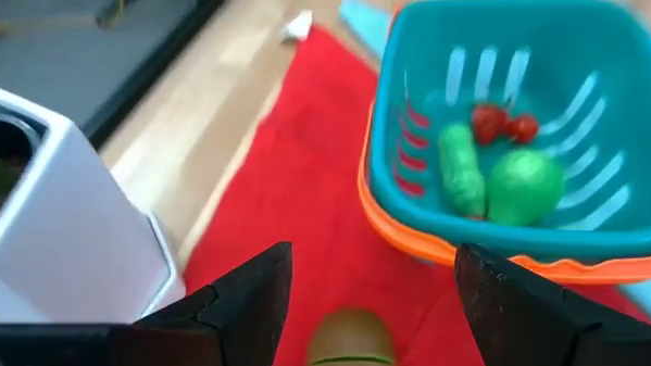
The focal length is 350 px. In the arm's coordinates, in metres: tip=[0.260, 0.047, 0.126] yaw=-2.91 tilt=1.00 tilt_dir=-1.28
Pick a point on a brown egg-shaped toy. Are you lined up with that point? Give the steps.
Brown egg-shaped toy: pixel (349, 348)
Where the gripper would land, going straight down: (381, 343)
Error right in the image ≈ -0.016 m
Error up in the image ≈ -0.003 m
Image right, in the arm's axes = (cos(yaw), sin(yaw)) = (cos(-2.91), sin(-2.91)) = (-0.973, -0.230)
Image up, in the arm's axes = (-sin(yaw), cos(yaw)) = (0.230, -0.973)
Move = error right × image right + error up × image up = -0.016 × (-0.973, -0.230) + (-0.003) × (0.230, -0.973) = (0.015, 0.007) m
New position = tip + move = (0.260, 0.047) + (0.015, 0.007) = (0.275, 0.054) m
Distance to move = √(0.015² + 0.007²) = 0.017 m
Lined up (within 0.02 m)? 0.017 < 0.02, so yes
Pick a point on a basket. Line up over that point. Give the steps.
Basket: pixel (511, 52)
Where the gripper would land, going straight down: (381, 343)
Error right in the image ≈ 0.128 m
Error up in the image ≈ 0.232 m
Image right, in the arm's axes = (cos(yaw), sin(yaw)) = (cos(-2.91), sin(-2.91)) = (-0.973, -0.230)
Image up, in the arm's axes = (-sin(yaw), cos(yaw)) = (0.230, -0.973)
Move = error right × image right + error up × image up = 0.128 × (-0.973, -0.230) + 0.232 × (0.230, -0.973) = (-0.071, -0.255) m
New position = tip + move = (0.260, 0.047) + (-0.071, -0.255) = (0.189, -0.208) m
Distance to move = √((-0.071)² + (-0.255)²) = 0.265 m
Already lined up (within 0.02 m)? 0.265 ≥ 0.02, so no
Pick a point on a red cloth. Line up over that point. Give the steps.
Red cloth: pixel (289, 201)
Where the gripper would land, going straight down: (381, 343)
Error right in the image ≈ -0.067 m
Error up in the image ≈ 0.121 m
Image right, in the arm's axes = (cos(yaw), sin(yaw)) = (cos(-2.91), sin(-2.91)) = (-0.973, -0.230)
Image up, in the arm's axes = (-sin(yaw), cos(yaw)) = (0.230, -0.973)
Move = error right × image right + error up × image up = -0.067 × (-0.973, -0.230) + 0.121 × (0.230, -0.973) = (0.093, -0.102) m
New position = tip + move = (0.260, 0.047) + (0.093, -0.102) = (0.353, -0.055) m
Distance to move = √(0.093² + (-0.102)²) = 0.138 m
Already lined up (within 0.02 m)? 0.138 ≥ 0.02, so no
